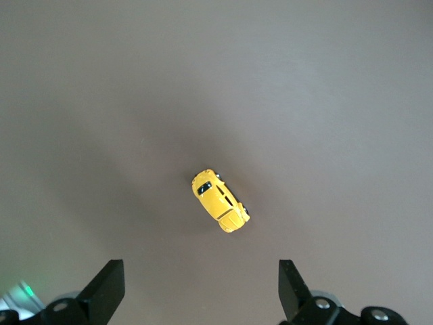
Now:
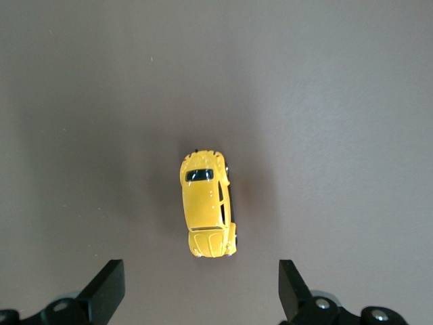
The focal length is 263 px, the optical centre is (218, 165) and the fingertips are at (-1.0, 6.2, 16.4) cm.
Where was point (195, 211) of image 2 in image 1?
[213, 208]
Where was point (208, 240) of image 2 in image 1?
[229, 219]
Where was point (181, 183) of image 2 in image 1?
[197, 197]
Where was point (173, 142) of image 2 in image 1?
[180, 178]
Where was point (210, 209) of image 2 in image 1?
[220, 202]
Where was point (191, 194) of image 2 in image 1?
[206, 201]
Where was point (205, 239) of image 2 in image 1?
[228, 220]
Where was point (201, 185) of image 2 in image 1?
[209, 192]
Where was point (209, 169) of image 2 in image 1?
[208, 181]
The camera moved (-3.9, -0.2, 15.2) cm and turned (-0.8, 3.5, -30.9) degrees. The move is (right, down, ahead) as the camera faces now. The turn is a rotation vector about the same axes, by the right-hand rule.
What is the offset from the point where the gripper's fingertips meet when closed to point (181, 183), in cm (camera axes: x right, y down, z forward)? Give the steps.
Match in image 1: (197, 197)
Lens distortion: small
With the camera's turn undone = (197, 197) rotated by (0.8, -3.5, 30.9) degrees = (169, 174)
Shift in x = 169 - 181 = -12 px
Pixels from centre = 169 - 218 = -49 px
Depth = (focal length · move right - pixels from centre · move ahead) / shift = (263 · (-3.9) - (-49) · 15.2) / (-12) = (-1025.7 - (-744.8)) / (-12) = -280.9 / (-12) = 23.4 cm
Right of the camera = (x - centre x) · depth / focal length = (181 - 218) · 23.4 / 263 = -3.3 cm
Down from the camera = (y - centre y) · depth / focal length = (183 - 165) · 23.4 / 263 = 1.6 cm
From the fingertips = (right, down, depth) - fingertips = (-3.3, 1.6, 23.4) - (-1.0, 6.2, 16.4) = (-2.3, -4.6, 7.0) cm
Is that point where the fingertips would close? no
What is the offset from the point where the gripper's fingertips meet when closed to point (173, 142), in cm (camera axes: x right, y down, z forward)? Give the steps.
Match in image 1: (180, 178)
Lens distortion: small
With the camera's turn undone = (180, 178) rotated by (0.8, -3.5, 30.9) degrees = (164, 149)
Shift in x = 164 - 173 = -9 px, too small to triangulate
Estimated depth ≈ 26.9 cm
Right of the camera = (x - centre x) · depth / focal length = (173 - 218) · 26.9 / 263 = -4.6 cm
Down from the camera = (y - centre y) · depth / focal length = (142 - 165) · 26.9 / 263 = -2.4 cm
From the fingertips = (right, down, depth) - fingertips = (-4.6, -2.4, 26.9) - (-1.0, 6.2, 16.4) = (-3.6, -8.6, 10.5) cm
Is that point where the fingertips would close? no
